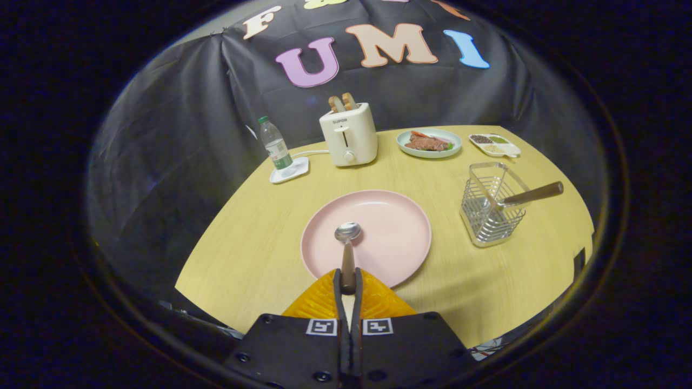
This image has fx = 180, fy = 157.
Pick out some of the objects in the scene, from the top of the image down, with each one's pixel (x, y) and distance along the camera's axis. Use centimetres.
white toaster: [350, 136], 43.1 cm
plastic bottle: [271, 137], 47.6 cm
white divided sauce dish: [403, 139], 55.1 cm
cooked meat steak: [417, 142], 47.2 cm
white coaster: [299, 166], 58.9 cm
utensil with brown handle: [346, 232], 29.3 cm
pink plate: [394, 240], 27.6 cm

